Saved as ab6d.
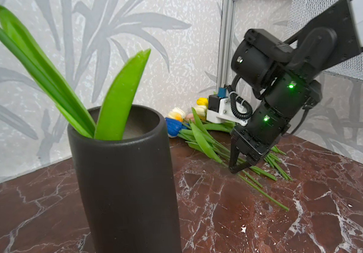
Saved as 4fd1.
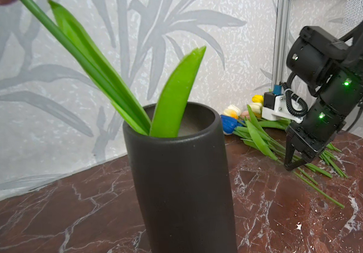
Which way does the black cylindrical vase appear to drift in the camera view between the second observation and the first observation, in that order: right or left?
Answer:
Left.
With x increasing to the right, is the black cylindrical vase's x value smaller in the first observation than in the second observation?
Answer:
Yes.
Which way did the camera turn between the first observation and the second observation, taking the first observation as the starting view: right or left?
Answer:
Left.
